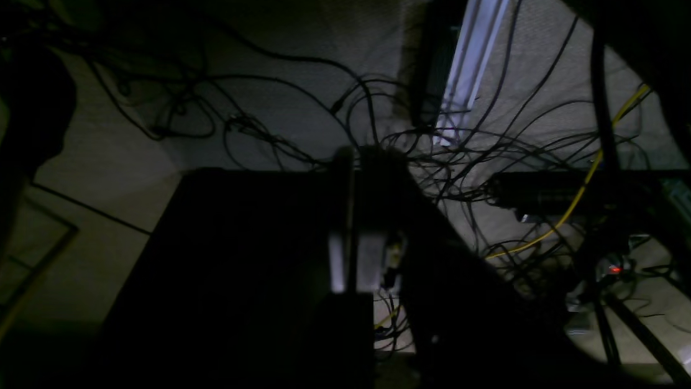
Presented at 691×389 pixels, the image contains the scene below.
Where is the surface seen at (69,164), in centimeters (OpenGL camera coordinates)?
(-72.9, 7.9, -92.0)

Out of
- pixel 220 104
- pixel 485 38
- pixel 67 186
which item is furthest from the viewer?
pixel 67 186

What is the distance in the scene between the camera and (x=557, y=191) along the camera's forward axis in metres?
0.781

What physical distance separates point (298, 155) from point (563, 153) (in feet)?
2.032

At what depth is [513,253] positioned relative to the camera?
98.1 cm

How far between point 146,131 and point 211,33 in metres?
0.320

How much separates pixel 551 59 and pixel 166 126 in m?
0.825

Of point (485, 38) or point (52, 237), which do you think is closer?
point (485, 38)

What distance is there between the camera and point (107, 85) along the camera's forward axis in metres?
0.738

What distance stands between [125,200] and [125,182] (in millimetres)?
83

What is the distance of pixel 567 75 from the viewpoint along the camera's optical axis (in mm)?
629

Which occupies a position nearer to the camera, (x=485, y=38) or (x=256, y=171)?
(x=485, y=38)

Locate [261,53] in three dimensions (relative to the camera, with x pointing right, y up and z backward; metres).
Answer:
(-0.159, 0.268, -0.650)

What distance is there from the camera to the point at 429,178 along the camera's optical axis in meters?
0.833

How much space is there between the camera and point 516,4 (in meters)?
0.549

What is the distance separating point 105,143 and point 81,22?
30.2 centimetres

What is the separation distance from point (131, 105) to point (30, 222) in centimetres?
65.7

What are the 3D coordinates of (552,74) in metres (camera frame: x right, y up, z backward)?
(0.400, 0.233, -0.632)

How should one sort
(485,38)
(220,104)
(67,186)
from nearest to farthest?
(485,38), (220,104), (67,186)

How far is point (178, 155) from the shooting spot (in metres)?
0.855

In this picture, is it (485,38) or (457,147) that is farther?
(457,147)

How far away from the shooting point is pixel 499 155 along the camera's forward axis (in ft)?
2.550

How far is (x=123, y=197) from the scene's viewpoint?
99.0 cm
